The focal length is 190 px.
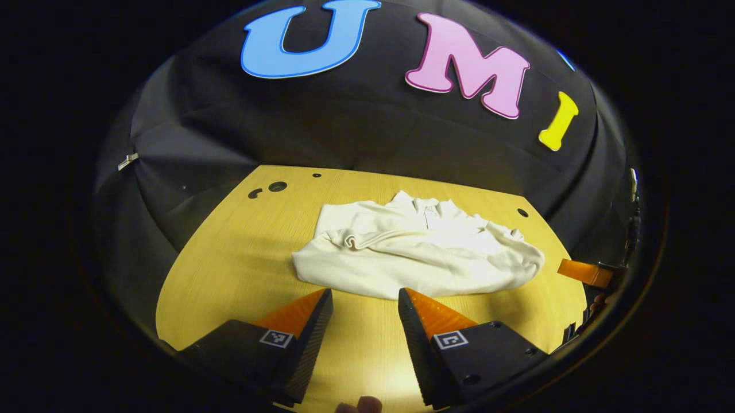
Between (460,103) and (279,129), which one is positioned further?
(279,129)

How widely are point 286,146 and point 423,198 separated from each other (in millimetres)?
445

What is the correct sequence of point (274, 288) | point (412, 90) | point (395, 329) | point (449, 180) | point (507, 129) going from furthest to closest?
point (449, 180) > point (507, 129) > point (412, 90) > point (274, 288) > point (395, 329)

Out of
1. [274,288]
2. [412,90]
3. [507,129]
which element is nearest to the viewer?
[274,288]

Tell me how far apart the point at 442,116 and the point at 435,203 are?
0.267 m

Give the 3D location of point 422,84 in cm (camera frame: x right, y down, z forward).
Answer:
(12.7, -32.6, 30.9)

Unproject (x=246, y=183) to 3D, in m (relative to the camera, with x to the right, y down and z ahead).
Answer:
(-0.365, -0.095, 0.471)

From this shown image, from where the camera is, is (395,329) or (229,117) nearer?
(395,329)

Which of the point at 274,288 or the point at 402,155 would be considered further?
the point at 402,155

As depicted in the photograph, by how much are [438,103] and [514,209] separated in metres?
0.515

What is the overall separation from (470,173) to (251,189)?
686 mm

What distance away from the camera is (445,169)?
0.529m

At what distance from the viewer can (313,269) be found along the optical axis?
24.7 centimetres

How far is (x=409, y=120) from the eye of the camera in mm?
399

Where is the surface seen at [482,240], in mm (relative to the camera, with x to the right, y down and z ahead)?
(278, 80, 373)

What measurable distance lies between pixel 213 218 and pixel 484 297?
618 mm

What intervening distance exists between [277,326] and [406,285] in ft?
0.718

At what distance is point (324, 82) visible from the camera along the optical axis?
0.313 metres

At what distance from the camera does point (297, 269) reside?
0.828 ft

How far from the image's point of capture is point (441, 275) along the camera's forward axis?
26.4cm

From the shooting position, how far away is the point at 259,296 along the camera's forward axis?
8.76 inches

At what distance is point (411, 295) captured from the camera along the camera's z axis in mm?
125

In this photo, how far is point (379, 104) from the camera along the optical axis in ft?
1.204
